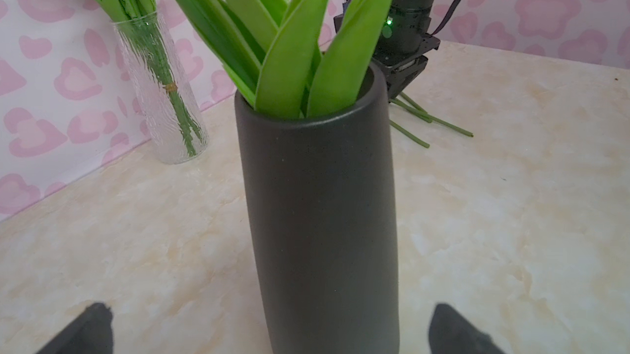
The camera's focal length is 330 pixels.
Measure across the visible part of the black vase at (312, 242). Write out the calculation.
Physical size ≈ 7.3 cm
Endpoints: (254, 250), (395, 232)
Size in pixels = √((395 − 254)² + (250 − 232)²) = 142 px
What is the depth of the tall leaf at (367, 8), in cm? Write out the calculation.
Physical size ≈ 1.4 cm
Endpoints: (351, 2), (387, 15)
Size in pixels = √((387 − 351)² + (15 − 2)²) = 38 px
Distance = focal length × physical size / size in pixels = 330 × 1.4 / 38 = 12.2 cm
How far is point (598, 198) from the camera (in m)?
0.321
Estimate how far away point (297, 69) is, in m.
0.119
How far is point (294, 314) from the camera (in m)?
0.181
